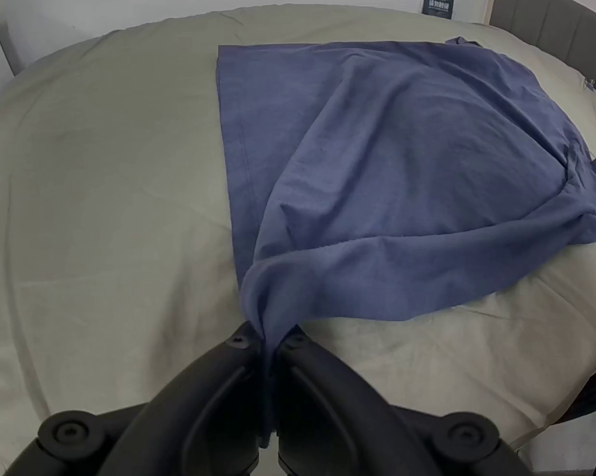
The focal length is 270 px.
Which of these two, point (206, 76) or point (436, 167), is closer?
point (436, 167)

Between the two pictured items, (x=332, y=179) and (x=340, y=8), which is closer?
(x=332, y=179)

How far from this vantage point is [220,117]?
26.8 cm

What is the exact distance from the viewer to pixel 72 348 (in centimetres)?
13.9

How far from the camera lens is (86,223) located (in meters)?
0.192

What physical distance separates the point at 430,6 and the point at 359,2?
13.88 inches

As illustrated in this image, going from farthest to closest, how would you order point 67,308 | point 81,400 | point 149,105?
point 149,105, point 67,308, point 81,400

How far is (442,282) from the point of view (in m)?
0.176

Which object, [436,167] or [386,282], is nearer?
[386,282]

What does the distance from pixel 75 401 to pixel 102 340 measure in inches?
2.01

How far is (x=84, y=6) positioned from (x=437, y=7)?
4.891 feet

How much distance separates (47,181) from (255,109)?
0.839 feet

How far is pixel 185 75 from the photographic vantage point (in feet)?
1.094

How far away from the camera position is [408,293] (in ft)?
0.567

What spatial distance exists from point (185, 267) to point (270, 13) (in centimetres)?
75.8

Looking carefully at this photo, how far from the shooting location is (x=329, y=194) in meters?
0.201

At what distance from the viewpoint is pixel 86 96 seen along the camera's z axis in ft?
1.046

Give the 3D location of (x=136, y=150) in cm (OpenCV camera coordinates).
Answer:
(-16.8, -8.9, 24.1)

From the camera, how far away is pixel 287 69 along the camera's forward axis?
0.313m

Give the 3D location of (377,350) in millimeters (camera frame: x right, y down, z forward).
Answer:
(51, 72, 162)

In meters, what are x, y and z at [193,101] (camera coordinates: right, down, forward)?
(-0.126, -0.166, 0.290)

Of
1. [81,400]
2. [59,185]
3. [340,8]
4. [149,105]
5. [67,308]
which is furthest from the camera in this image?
[340,8]

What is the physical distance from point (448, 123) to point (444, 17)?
1155mm
